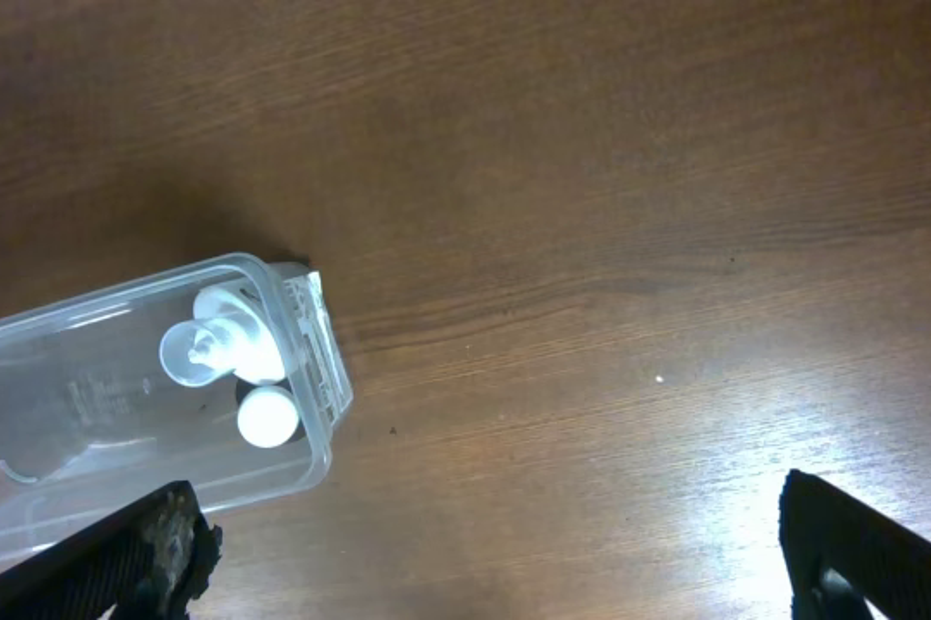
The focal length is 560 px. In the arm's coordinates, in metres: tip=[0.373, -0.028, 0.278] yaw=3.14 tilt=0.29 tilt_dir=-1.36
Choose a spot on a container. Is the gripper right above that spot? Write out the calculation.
Container: pixel (66, 427)
Spot straight below the gripper: (497, 298)
Gap right in the image ≈ -0.325 m
Gap up in the image ≈ -0.105 m
Image right, in the arm's axes = (cos(yaw), sin(yaw)) = (cos(3.14), sin(3.14)) = (-1.000, 0.002)
Image up, in the arm's axes = (-sin(yaw), cos(yaw)) = (-0.002, -1.000)
Move = gap right · image right + gap up · image up = -0.325 · (-1.000, 0.002) + (-0.105) · (-0.002, -1.000) = (0.325, 0.104) m
Target = tip + move = (0.373, -0.028) + (0.325, 0.104) = (0.698, 0.076) m
Distance to move = √(0.325² + 0.104²) = 0.341 m
Lined up (within 0.02 m)? 0.341 ≥ 0.02, so no
